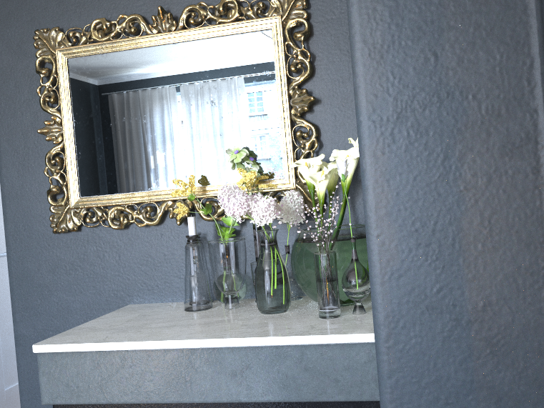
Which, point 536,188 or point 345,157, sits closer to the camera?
point 536,188

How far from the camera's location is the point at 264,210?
71.7 inches

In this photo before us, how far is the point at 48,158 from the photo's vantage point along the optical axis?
7.85 feet

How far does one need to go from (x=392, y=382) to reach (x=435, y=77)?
1.68ft

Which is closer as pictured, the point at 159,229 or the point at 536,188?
the point at 536,188

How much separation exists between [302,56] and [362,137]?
116 centimetres

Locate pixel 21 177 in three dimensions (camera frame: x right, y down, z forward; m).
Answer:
(-0.97, -0.10, 2.46)

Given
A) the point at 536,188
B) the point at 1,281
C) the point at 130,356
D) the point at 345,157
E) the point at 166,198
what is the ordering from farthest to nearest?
the point at 1,281, the point at 166,198, the point at 345,157, the point at 130,356, the point at 536,188

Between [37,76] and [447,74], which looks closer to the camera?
[447,74]

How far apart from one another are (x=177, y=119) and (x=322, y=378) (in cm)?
111

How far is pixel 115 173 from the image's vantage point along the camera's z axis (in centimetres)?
234

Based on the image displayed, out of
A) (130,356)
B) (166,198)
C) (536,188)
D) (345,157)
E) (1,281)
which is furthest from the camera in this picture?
(1,281)

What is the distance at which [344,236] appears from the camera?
6.18 feet

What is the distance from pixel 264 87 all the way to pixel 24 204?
41.1 inches

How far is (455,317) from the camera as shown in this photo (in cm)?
104

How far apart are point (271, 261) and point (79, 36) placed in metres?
1.16

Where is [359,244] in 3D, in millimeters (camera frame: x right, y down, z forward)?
(262, 121, 1882)

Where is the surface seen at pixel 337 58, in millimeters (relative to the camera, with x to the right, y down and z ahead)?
(222, -498, 2162)

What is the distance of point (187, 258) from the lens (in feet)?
6.89

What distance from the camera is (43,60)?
239cm

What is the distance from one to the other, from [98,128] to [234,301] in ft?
2.76

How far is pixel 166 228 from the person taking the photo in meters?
2.33

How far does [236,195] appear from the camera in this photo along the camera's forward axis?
185cm
